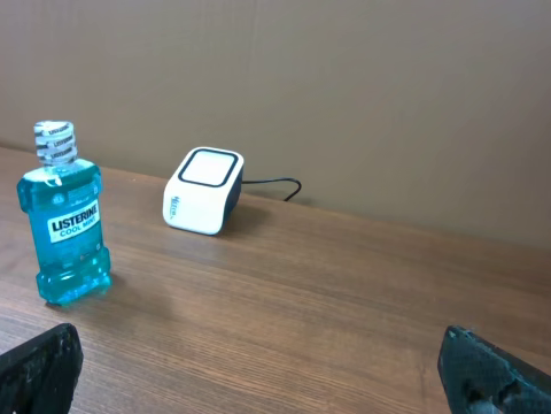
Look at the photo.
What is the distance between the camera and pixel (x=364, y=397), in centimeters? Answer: 30.8 cm.
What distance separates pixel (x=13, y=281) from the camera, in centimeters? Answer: 38.1 cm.
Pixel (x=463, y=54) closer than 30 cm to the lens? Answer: No.
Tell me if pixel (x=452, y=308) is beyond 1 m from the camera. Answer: No.
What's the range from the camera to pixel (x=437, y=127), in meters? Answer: 0.574 m.
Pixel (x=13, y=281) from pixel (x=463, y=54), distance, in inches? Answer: 24.9 in.
